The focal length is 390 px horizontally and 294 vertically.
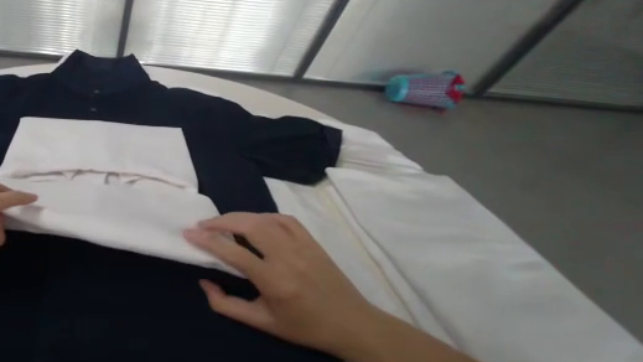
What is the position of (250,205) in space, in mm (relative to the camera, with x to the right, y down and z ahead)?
(-72, 41, 492)

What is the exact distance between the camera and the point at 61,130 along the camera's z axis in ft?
1.39

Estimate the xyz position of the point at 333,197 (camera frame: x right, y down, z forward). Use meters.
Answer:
(0.012, 0.025, 0.543)

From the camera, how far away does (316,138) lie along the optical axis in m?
0.61

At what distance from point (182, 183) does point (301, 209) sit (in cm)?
14.0

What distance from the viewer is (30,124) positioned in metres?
0.41

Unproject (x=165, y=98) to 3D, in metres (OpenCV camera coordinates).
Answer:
(-0.211, -0.160, 0.587)

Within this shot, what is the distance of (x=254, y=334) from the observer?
0.38 metres

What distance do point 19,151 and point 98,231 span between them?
213 millimetres

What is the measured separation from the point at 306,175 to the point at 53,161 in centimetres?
31.3

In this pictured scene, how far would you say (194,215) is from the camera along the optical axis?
36.9 centimetres

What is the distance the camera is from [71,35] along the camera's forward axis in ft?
13.82

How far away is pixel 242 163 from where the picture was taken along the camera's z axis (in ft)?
1.75

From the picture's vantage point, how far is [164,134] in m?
0.50

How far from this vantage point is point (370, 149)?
26.27 inches
